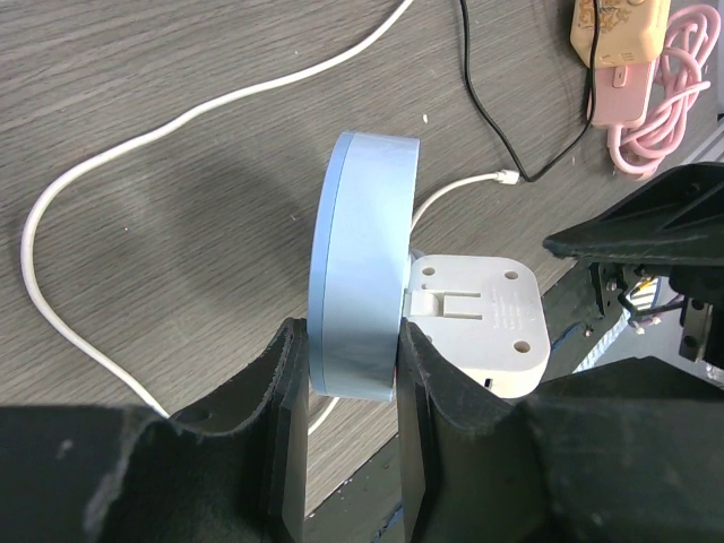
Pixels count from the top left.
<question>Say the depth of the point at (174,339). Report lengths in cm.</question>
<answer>21.6 cm</answer>
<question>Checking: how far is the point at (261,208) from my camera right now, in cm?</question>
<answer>23.2 cm</answer>
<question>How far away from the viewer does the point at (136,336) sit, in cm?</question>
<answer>20.5 cm</answer>
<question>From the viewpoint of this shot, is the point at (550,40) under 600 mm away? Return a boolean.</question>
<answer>True</answer>
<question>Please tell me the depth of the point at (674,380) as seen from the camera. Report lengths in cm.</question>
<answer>19.5 cm</answer>
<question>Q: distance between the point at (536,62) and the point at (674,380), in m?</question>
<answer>0.262 m</answer>
